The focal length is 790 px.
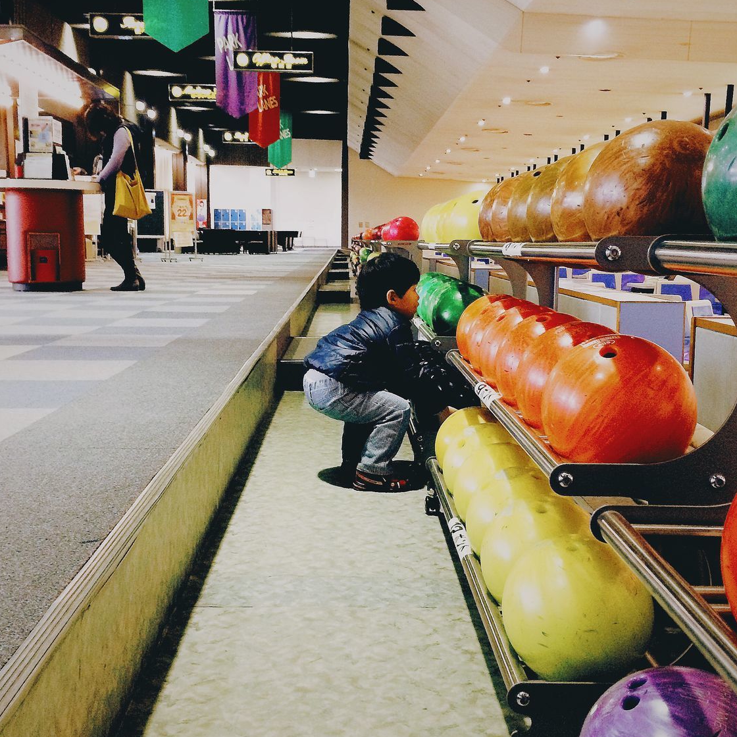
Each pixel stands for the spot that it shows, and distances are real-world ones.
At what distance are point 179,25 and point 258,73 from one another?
8.36 m

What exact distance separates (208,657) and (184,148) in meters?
27.0

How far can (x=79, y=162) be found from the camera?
16.5 meters

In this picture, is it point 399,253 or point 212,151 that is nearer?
point 399,253

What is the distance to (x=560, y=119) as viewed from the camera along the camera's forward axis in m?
17.5

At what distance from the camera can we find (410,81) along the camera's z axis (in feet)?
56.2

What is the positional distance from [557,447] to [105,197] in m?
6.63

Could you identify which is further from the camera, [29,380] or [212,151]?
[212,151]

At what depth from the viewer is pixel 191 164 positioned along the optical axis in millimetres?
29235

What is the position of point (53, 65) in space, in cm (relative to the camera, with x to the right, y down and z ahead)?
(-443, -426, 1101)

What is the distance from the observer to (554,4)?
10249 mm

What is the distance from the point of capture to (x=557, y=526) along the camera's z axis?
1.94 metres

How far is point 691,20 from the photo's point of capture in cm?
1072

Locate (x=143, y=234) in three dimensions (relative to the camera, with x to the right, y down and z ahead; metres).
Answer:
(-6.29, -3.74, 21.97)

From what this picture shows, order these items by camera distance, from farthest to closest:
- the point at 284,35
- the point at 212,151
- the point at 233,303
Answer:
the point at 212,151 > the point at 284,35 > the point at 233,303

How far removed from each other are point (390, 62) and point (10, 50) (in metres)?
8.77

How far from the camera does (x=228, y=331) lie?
16.5 ft

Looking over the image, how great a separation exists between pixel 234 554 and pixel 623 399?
5.84 ft

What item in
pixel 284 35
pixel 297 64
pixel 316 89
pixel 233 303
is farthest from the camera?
pixel 316 89

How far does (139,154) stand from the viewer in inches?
345

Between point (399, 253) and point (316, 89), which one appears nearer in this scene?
point (399, 253)

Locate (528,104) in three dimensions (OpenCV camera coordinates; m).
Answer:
(3.26, -5.39, 16.01)

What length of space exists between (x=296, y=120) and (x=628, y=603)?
105ft
